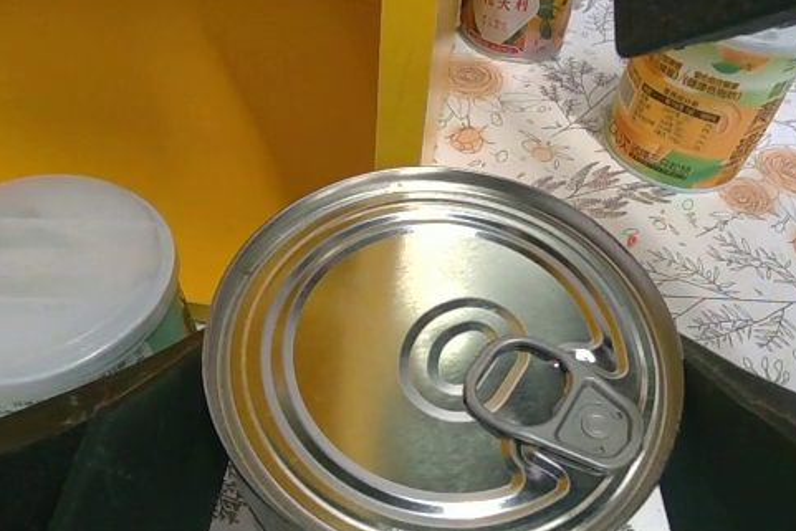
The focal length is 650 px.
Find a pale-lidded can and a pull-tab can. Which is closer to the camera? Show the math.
Pale-lidded can: pixel (43, 277), depth ≈ 16.2 cm
Pull-tab can: pixel (416, 301), depth ≈ 12.1 cm
Compare the depths: 12.1 < 16.2
Closer to the camera: pull-tab can
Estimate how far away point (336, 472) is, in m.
0.10
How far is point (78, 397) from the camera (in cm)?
9.7
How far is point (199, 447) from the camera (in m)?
0.12
